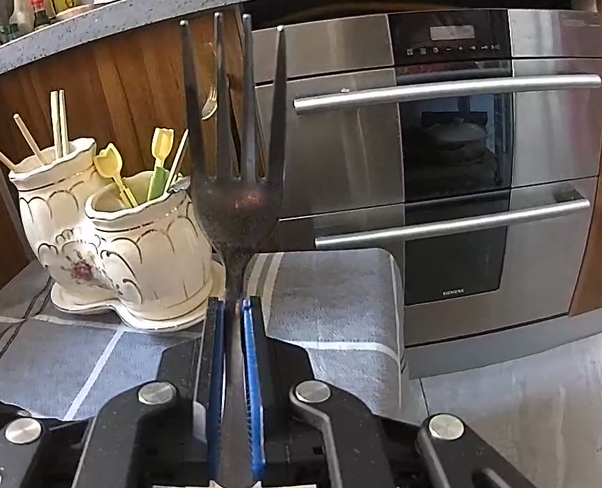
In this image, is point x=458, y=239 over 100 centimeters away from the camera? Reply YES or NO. NO.
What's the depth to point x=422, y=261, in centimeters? The camera is 69.9 centimeters from point x=422, y=261.
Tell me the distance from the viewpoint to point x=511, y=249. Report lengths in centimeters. Point x=511, y=249 sits about 69.0 centimeters away.
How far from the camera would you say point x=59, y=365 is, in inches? Somewhere near 11.9 inches.
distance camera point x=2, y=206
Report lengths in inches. The camera is 23.8 inches from point x=2, y=206.
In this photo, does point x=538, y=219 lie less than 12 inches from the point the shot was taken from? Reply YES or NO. NO.
